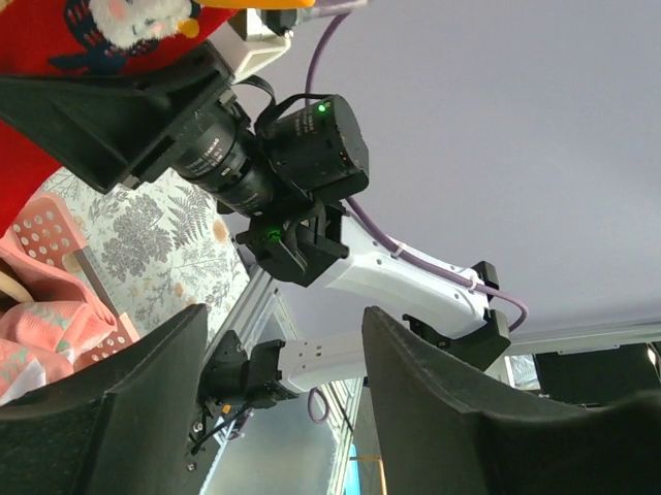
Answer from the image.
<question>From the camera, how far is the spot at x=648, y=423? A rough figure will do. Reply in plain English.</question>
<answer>From where the picture was taken, the spot at x=648, y=423 is about 0.04 metres away.</answer>
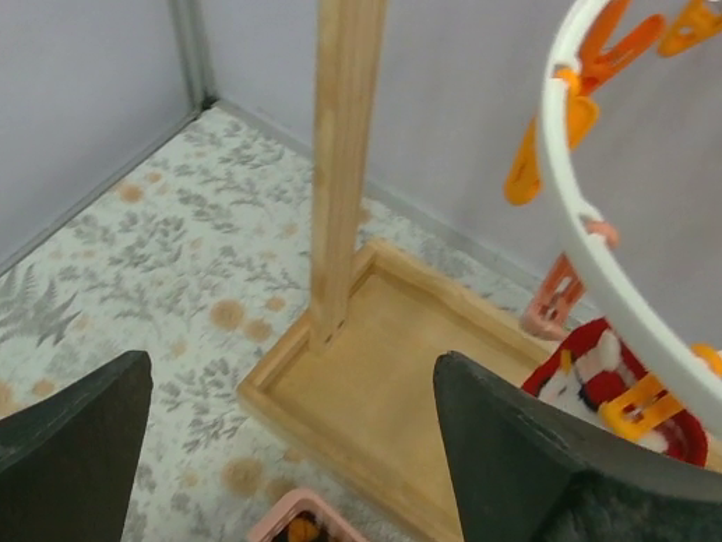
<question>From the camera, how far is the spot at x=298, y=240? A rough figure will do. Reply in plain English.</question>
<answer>From where the picture was taken, the spot at x=298, y=240 is about 0.73 metres away.</answer>
